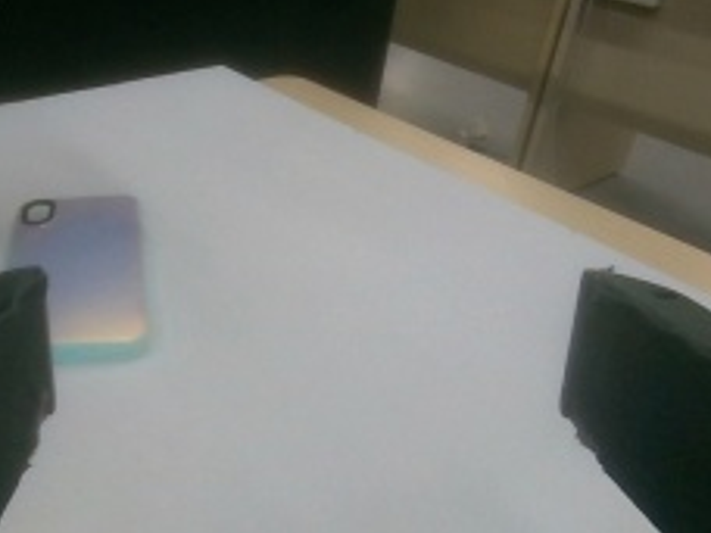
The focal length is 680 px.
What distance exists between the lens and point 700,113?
1.605 metres

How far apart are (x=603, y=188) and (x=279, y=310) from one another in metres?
2.036

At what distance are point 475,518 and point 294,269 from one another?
173mm

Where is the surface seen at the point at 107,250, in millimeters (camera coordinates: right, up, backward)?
(-142, 9, -373)

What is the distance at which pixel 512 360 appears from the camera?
0.346 metres

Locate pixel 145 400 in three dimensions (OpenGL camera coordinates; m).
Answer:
(-0.091, -0.058, -0.283)

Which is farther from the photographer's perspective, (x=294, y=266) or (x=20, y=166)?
(x=20, y=166)

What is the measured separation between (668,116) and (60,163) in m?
1.522

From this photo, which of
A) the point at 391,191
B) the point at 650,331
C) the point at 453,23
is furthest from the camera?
the point at 453,23

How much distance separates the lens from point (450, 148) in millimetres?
619

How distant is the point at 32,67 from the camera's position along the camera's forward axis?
1156mm

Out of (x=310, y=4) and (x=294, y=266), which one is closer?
(x=294, y=266)

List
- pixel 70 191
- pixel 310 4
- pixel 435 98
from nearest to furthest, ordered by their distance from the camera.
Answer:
pixel 70 191 → pixel 310 4 → pixel 435 98

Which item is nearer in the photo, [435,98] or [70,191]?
[70,191]

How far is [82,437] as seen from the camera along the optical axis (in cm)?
26.0

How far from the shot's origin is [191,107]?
573mm

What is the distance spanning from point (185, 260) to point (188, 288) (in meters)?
0.028

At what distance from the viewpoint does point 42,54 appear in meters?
1.161

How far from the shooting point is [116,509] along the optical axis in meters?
0.236

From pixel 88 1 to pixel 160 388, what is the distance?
1130 mm

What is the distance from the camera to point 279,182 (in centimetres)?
47.6

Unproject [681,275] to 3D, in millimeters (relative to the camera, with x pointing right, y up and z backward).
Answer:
(208, -6, -476)

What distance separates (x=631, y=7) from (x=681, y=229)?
700mm
